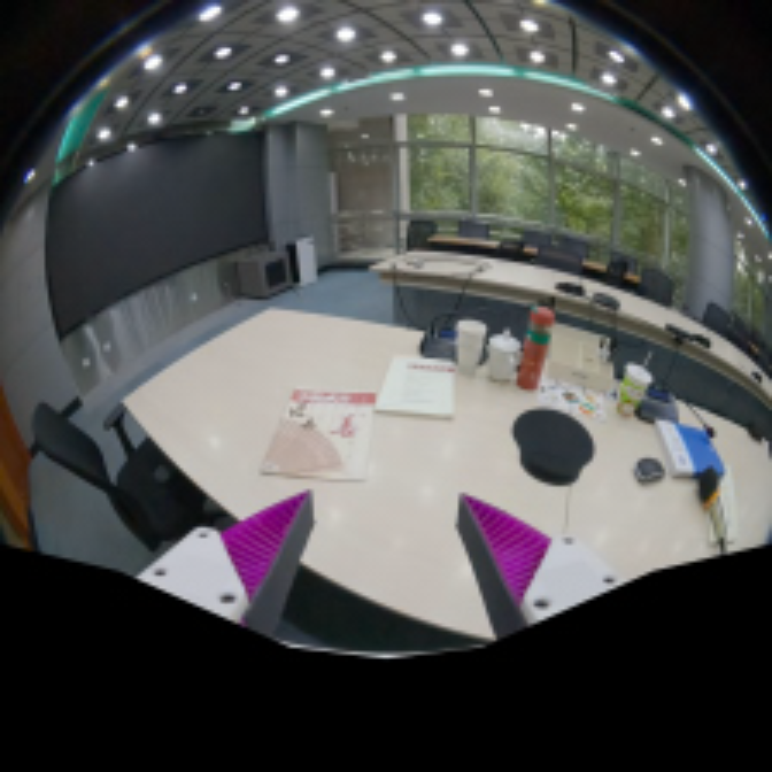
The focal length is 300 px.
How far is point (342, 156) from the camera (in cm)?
439.0
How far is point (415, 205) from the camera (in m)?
4.785
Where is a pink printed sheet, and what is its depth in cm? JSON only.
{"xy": [322, 432], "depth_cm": 64.8}
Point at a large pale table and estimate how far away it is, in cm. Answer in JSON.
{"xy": [380, 466], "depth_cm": 56.6}
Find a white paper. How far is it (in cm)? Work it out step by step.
Position in the image: (418, 387)
Endpoints: (384, 386), (453, 386)
Size in pixels = 453 - 384 = 69 px
Real size ~ 17.9 cm
Distance = focal length * real size / size in pixels = 300 * 17.9 / 69 = 77.8 cm
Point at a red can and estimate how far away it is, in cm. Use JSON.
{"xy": [532, 353], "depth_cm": 70.6}
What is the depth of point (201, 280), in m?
3.396
